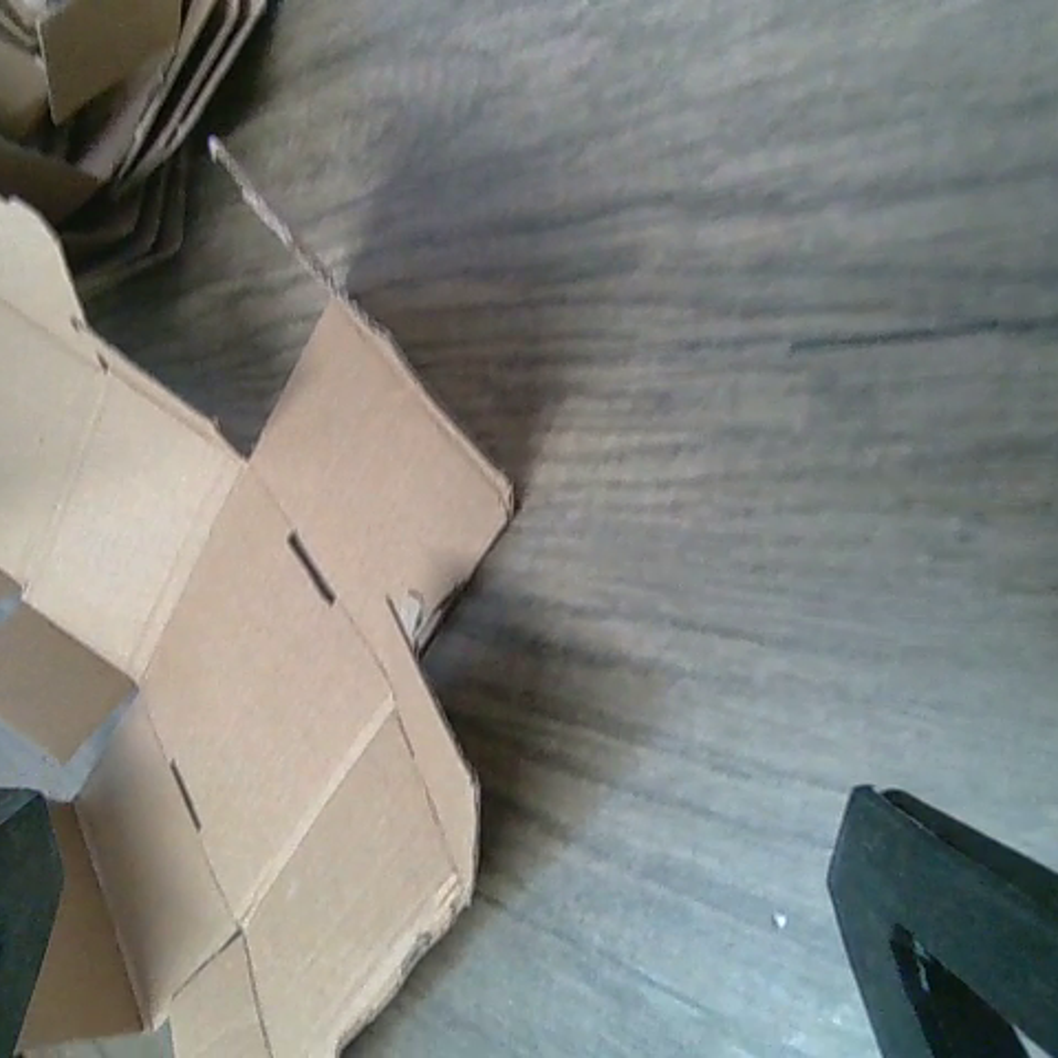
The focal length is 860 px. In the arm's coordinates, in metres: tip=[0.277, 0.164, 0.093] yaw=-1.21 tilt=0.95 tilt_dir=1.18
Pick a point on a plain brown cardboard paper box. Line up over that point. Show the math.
Plain brown cardboard paper box: at (267, 836)
Going straight down, the gripper lands at: (775, 772)
Gap right in the image ≈ -0.158 m
Gap up in the image ≈ -0.034 m
Image right, in the arm's axes = (cos(yaw), sin(yaw)) = (cos(-1.21), sin(-1.21)) = (0.353, -0.936)
Image up, in the arm's axes = (-sin(yaw), cos(yaw)) = (0.936, 0.353)
Move = gap right × image right + gap up × image up = -0.158 × (0.353, -0.936) + (-0.034) × (0.936, 0.353) = (-0.088, 0.136) m
Target = tip + move = (0.277, 0.164) + (-0.088, 0.136) = (0.189, 0.300) m
Length of the move = √((-0.088)² + 0.136²) = 0.162 m
Already lined up (within 0.02 m)? 0.162 ≥ 0.02, so no
